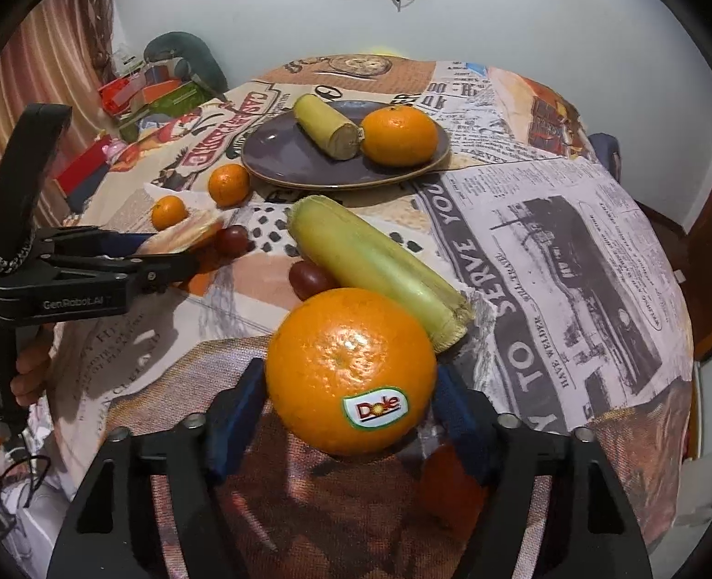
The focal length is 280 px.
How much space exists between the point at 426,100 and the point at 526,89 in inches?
8.28

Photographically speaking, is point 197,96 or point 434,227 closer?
point 434,227

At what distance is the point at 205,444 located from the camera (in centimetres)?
6.4

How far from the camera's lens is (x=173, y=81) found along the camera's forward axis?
0.96 meters

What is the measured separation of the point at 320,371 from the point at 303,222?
0.292ft

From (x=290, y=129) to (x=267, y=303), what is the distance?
20.7 centimetres

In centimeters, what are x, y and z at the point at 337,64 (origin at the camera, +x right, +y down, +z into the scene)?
(-3.5, -45.4, 44.2)

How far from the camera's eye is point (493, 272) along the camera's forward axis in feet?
0.53

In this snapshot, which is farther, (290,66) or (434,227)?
(290,66)

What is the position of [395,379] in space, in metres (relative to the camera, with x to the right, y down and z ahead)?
(0.013, 0.029, 0.087)

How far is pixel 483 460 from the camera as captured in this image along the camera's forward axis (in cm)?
6.1

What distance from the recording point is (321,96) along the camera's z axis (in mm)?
388

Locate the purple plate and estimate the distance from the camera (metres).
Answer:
(284,159), 0.232 metres

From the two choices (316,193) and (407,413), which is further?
(316,193)

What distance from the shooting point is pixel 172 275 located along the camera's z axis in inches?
5.88

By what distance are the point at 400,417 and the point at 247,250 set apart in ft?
0.47

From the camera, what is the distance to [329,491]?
0.324 feet

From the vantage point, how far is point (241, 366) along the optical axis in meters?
0.13

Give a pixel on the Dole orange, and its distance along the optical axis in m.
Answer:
(350, 368), 0.087 m
